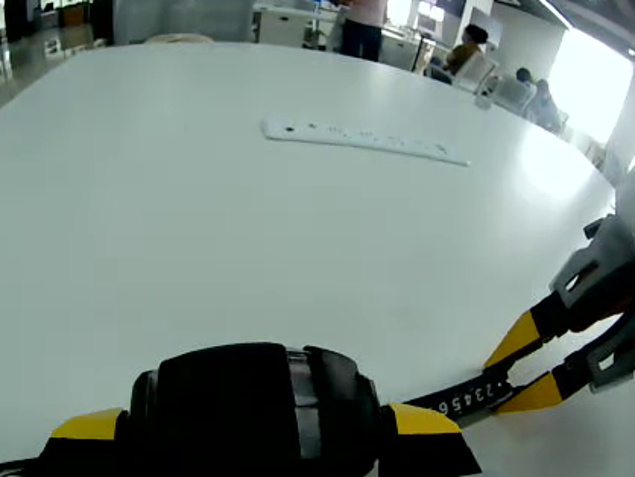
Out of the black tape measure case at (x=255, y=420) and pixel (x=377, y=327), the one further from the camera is pixel (x=377, y=327).
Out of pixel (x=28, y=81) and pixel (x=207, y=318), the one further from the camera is pixel (x=28, y=81).
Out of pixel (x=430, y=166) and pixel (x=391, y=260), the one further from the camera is pixel (x=430, y=166).
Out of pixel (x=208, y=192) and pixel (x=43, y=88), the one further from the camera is pixel (x=43, y=88).
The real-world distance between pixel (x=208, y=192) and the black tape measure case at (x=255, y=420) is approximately 218 millimetres.
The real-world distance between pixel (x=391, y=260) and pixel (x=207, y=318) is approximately 142 millimetres.
